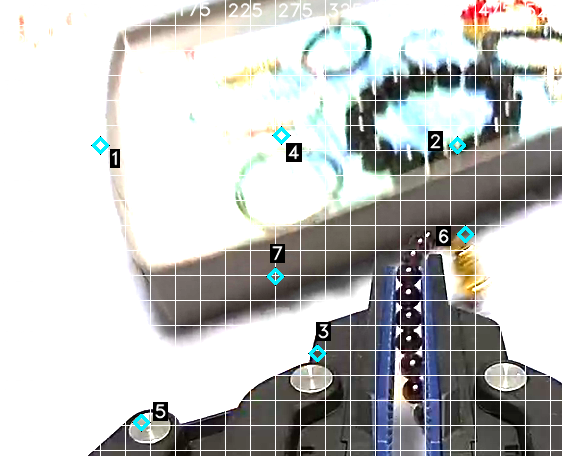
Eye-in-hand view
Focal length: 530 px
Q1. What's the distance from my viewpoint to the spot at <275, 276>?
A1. 17.9 centimetres

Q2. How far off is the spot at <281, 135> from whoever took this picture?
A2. 24.8 centimetres

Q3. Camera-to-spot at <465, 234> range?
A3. 19.1 centimetres

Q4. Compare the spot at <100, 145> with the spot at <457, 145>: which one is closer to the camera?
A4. The spot at <457, 145>

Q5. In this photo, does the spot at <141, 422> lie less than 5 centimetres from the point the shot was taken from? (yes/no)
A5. No

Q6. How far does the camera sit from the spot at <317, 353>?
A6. 9.7 centimetres

